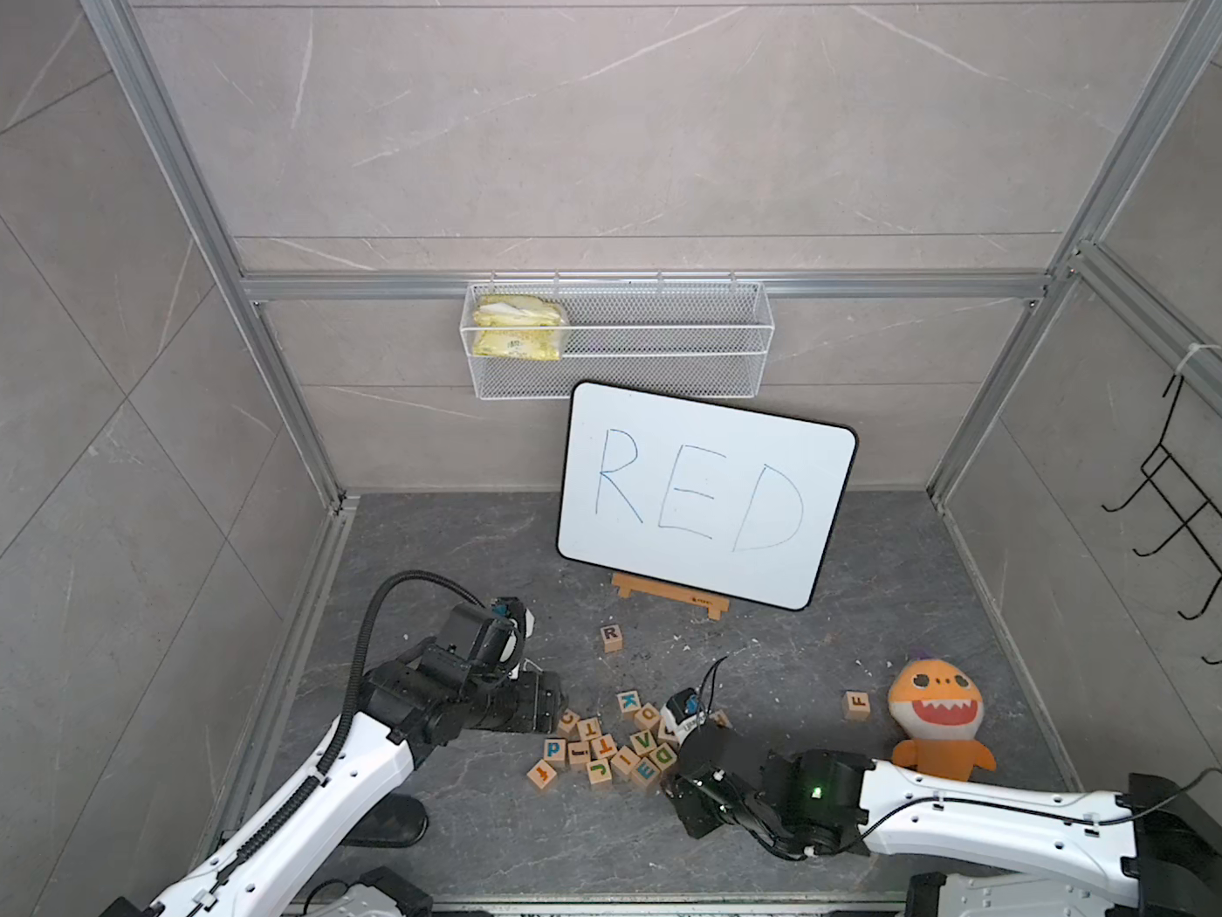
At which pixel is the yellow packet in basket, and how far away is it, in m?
(518, 328), 0.888 m
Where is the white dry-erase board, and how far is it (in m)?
(662, 487), 0.981 m
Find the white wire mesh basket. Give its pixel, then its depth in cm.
(532, 338), 88.8 cm
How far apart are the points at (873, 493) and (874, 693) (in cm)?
44.7
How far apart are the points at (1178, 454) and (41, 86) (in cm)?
129.5
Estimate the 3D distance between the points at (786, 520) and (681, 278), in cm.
38.5
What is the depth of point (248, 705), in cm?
100.5
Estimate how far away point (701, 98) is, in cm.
76.6
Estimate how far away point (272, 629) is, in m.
1.090
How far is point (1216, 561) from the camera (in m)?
0.714
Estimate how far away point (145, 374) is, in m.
0.774
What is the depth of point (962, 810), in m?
0.490
